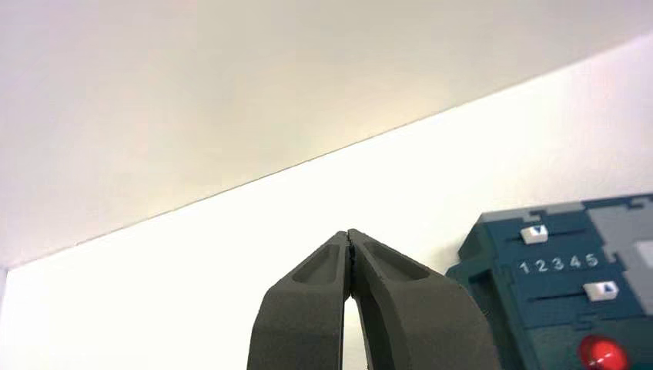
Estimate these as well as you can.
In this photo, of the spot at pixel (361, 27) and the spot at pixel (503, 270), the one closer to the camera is the spot at pixel (503, 270).
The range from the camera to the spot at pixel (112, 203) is 421mm.
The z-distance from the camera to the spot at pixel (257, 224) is 447mm.
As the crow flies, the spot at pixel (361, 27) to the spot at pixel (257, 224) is 274mm.
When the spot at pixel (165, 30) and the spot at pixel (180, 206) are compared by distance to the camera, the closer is the spot at pixel (165, 30).
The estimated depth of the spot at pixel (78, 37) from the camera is 276mm.
